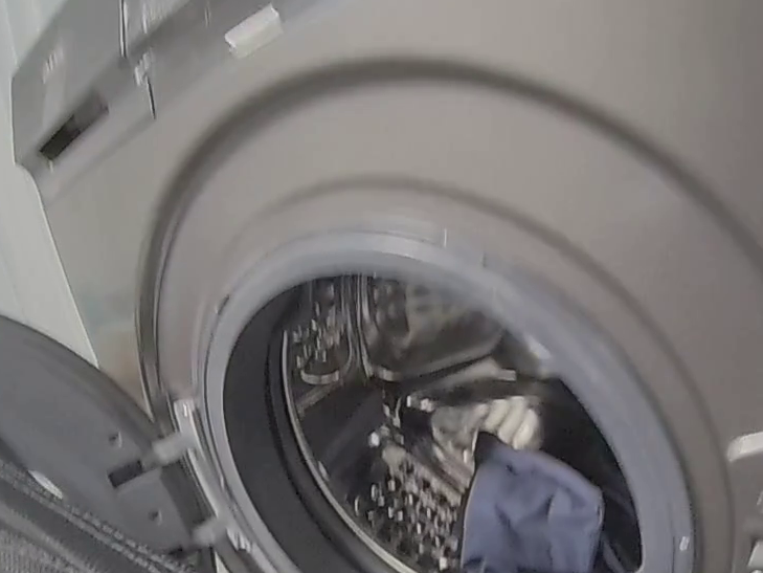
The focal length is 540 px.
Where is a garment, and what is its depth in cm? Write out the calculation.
Pixel: (534, 511)
Edge pixels: (464, 520), (601, 529)
Span in pixels = √((601 − 464)² + (529 − 520)²) = 137 px
Actual span ≈ 11.2 cm
Distance from the camera = focal length × actual span ÷ span in pixels = 540 × 11.2 ÷ 137 = 44.1 cm
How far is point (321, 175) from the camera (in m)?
0.249
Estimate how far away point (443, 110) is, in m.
0.201
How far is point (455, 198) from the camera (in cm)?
22.0
